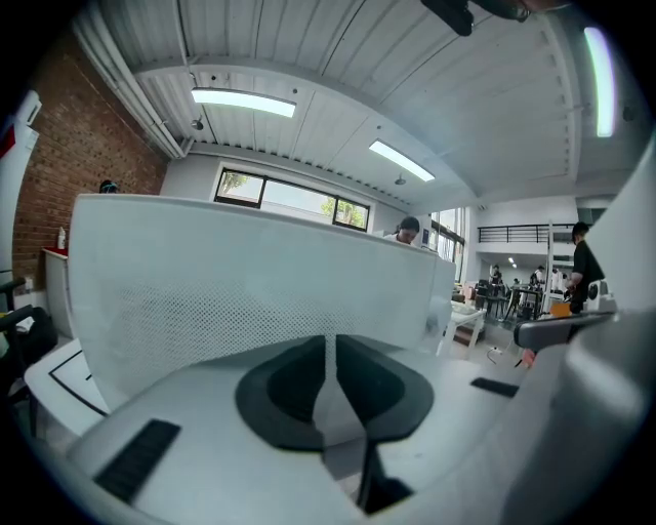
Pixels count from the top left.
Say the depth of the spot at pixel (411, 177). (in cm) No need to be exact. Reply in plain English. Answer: From where the picture was taken, the spot at pixel (411, 177) is about 253 cm away.
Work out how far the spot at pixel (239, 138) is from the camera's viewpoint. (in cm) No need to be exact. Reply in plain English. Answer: The distance between the lens and the spot at pixel (239, 138) is 195 cm.
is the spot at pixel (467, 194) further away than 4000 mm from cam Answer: No.
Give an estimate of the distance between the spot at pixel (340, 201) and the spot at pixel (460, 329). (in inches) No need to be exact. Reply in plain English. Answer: The distance separating the spot at pixel (340, 201) and the spot at pixel (460, 329) is roughly 140 in.
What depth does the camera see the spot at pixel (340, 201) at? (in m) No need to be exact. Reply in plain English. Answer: The spot at pixel (340, 201) sits 3.36 m from the camera.
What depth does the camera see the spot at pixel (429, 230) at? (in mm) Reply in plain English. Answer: The camera is separated from the spot at pixel (429, 230) by 3898 mm.
